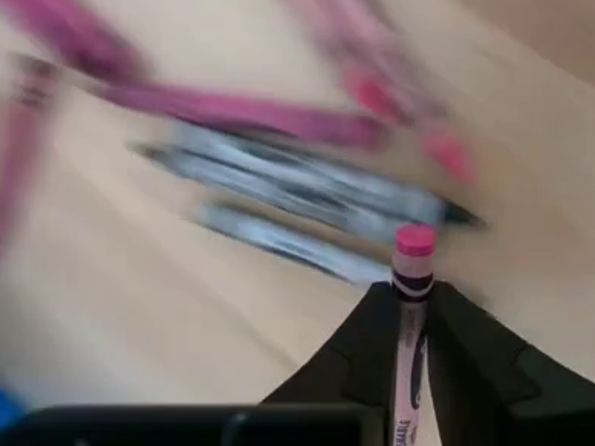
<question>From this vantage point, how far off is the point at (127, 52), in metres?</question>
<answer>Roughly 0.153 m</answer>
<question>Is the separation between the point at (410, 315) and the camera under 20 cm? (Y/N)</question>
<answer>Y</answer>
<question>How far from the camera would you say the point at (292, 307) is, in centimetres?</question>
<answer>Roughly 15.4 cm</answer>
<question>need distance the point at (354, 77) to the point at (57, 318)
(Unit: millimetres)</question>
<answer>Roughly 147 mm</answer>
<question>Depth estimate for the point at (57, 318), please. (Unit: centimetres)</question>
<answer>Roughly 19.9 cm</answer>
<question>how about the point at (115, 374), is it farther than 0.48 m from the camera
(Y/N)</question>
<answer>N</answer>
